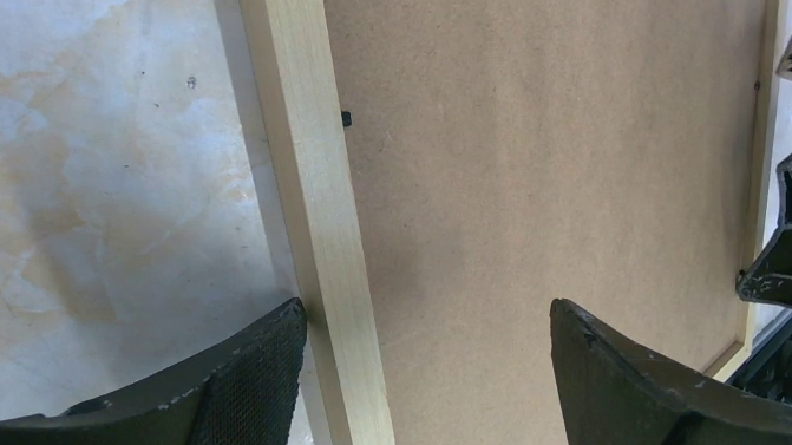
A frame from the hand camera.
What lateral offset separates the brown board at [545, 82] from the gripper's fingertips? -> 4.6 cm right
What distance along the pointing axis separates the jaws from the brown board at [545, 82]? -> 9.5 cm
